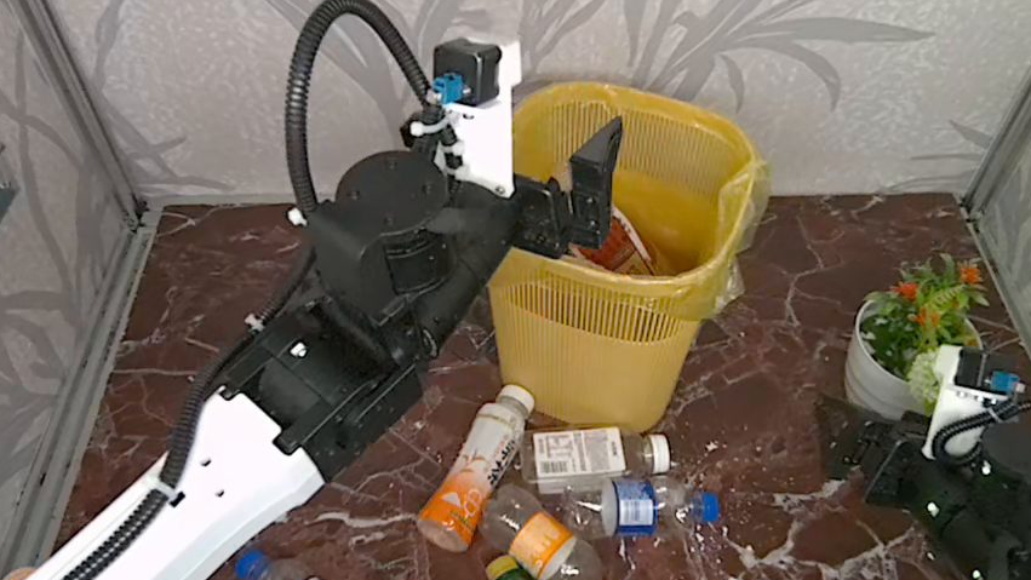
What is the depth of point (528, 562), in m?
0.861
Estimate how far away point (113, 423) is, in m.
1.017
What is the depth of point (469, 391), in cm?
104.0
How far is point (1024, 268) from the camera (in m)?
1.194
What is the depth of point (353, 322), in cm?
49.3
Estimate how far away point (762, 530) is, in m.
0.932
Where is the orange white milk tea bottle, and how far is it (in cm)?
(448, 518), 87.7 cm
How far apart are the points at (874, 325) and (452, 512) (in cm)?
50.7
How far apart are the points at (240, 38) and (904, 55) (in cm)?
81.3
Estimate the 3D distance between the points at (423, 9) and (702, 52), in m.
0.344
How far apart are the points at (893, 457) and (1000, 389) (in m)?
0.092
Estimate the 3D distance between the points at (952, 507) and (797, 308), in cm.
47.2
